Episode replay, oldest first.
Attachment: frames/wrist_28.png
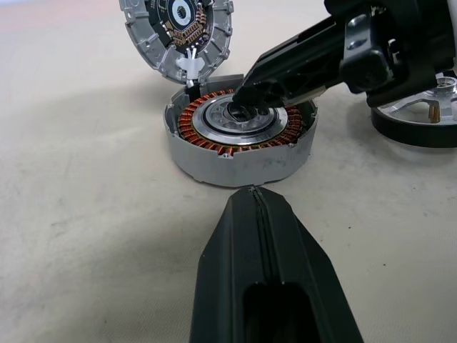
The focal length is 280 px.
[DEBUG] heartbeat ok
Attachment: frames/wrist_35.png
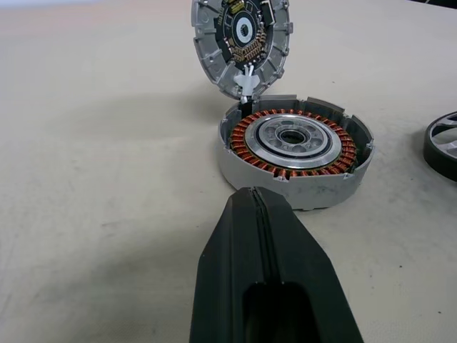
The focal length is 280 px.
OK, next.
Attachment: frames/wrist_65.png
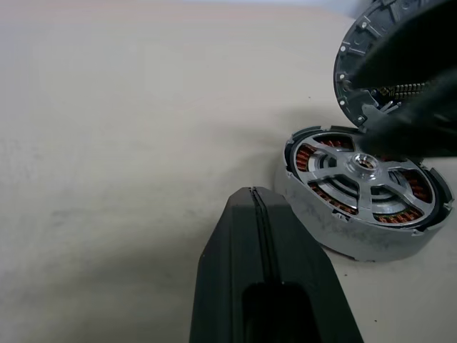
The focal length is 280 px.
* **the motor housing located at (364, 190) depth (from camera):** 14.1 centimetres.
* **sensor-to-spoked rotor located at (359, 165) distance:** 14.9 centimetres.
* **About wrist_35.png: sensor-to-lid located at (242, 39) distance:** 19.1 centimetres.
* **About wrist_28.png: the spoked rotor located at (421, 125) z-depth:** 16.7 centimetres.
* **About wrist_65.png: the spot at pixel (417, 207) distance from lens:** 13.8 centimetres.
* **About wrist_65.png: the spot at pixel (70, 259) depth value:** 12.4 centimetres.
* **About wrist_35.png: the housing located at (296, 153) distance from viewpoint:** 16.0 centimetres.
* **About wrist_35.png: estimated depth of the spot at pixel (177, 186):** 17.0 centimetres.
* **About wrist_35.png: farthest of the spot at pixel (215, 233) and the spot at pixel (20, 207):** The spot at pixel (20, 207).
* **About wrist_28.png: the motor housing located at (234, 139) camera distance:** 15.6 centimetres.
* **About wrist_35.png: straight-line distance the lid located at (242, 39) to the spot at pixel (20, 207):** 17.1 centimetres.
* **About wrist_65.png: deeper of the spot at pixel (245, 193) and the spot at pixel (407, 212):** The spot at pixel (407, 212).
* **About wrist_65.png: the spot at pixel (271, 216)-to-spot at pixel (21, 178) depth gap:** 8.2 centimetres.
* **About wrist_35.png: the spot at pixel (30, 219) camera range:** 14.9 centimetres.
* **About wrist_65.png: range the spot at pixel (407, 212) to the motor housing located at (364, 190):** 2.2 centimetres.
